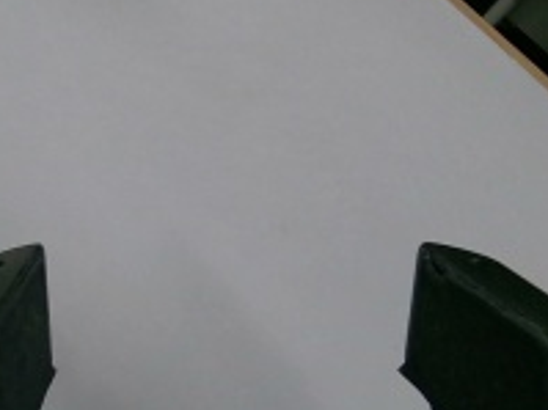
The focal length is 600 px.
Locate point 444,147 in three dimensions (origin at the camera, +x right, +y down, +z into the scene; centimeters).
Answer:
(8.2, -2.8, 31.5)

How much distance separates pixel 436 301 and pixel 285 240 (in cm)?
13.1

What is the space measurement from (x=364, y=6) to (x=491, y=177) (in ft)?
0.40

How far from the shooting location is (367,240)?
0.25 meters

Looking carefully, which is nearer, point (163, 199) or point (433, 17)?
point (163, 199)

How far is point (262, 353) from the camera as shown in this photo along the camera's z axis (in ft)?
0.63

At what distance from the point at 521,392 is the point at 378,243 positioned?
17.2 cm

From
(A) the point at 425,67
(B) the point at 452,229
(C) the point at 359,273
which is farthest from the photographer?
(A) the point at 425,67

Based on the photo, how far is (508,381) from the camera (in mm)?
80

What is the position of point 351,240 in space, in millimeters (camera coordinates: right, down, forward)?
(29, 14, 241)

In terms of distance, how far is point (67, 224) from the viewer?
181 mm

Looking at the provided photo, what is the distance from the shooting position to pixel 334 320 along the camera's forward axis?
0.21 metres

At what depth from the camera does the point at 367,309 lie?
22.5cm

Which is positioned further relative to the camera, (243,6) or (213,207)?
(243,6)

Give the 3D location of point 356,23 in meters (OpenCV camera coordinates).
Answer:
(0.043, -0.099, 0.345)

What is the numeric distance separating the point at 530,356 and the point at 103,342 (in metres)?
0.12

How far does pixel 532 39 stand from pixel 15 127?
168.7 centimetres

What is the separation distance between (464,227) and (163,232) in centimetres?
14.7

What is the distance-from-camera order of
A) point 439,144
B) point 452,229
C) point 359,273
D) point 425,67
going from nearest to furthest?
point 359,273 → point 452,229 → point 439,144 → point 425,67

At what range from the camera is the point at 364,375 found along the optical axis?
0.21 m

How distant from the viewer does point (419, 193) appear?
0.28 metres

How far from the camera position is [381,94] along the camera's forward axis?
1.033 feet
